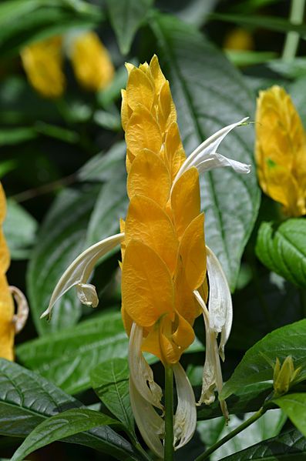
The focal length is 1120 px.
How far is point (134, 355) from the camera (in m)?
0.35
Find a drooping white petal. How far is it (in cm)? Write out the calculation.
Location: (219, 300)
Edges: (207, 246), (223, 359)
Size in pixels = sqrt((223 - 207)**2 + (359 - 246)**2) = 114 px
Actual size ~ 3.6 cm
Depth = focal length * actual size / size in pixels = 1120 * 3.6 / 114 = 35.4 cm
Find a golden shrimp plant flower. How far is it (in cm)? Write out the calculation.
Location: (163, 256)
Edges: (153, 56), (163, 453)
Size in pixels = sqrt((163 - 153)**2 + (453 - 56)**2) = 397 px
Actual size ~ 12.5 cm
Depth = focal length * actual size / size in pixels = 1120 * 12.5 / 397 = 35.3 cm
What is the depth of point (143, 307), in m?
0.35
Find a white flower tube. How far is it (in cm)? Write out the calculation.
Location: (83, 273)
Edges: (42, 318), (120, 233)
Size in pixels = sqrt((120 - 42)**2 + (318 - 233)**2) = 115 px
Actual size ~ 3.7 cm
Depth = focal length * actual size / size in pixels = 1120 * 3.7 / 115 = 36.0 cm
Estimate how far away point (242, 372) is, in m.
0.35
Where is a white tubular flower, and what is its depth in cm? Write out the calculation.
Location: (214, 328)
Edges: (213, 252), (225, 417)
Size in pixels = sqrt((225 - 213)**2 + (417 - 252)**2) = 165 px
Actual size ~ 5.2 cm
Depth = focal length * actual size / size in pixels = 1120 * 5.2 / 165 = 35.3 cm
